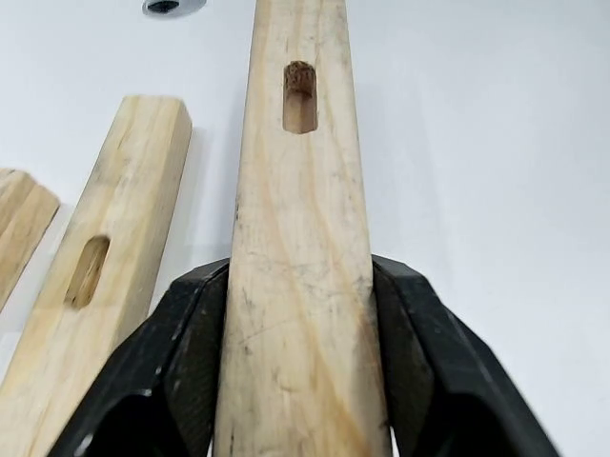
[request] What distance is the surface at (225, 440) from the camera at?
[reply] ~6.3 cm
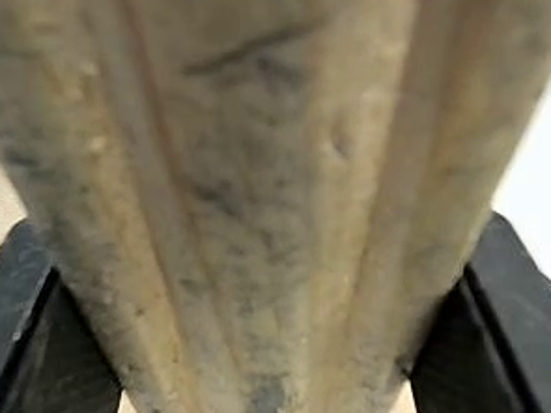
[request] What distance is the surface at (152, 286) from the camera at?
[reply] ~6.2 cm
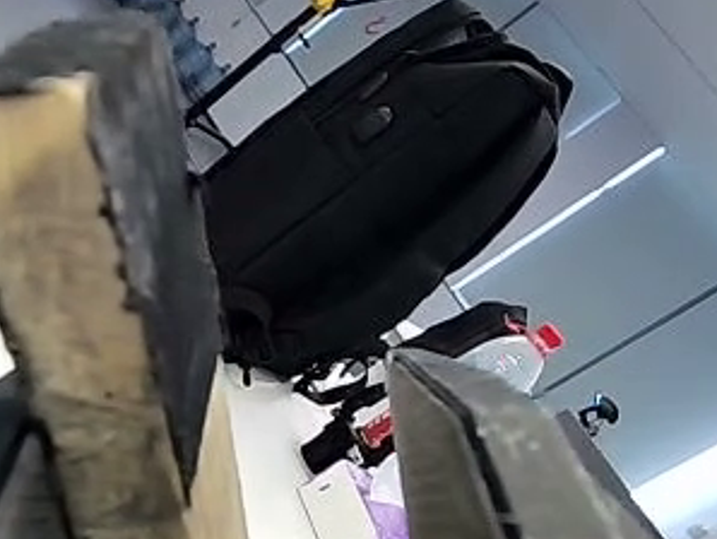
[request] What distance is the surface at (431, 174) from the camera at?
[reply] ~74.8 cm
